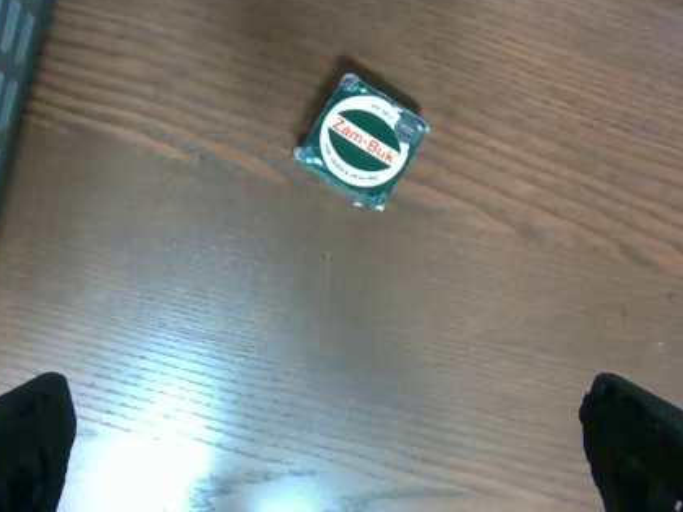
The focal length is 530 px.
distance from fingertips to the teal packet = 24.1 cm
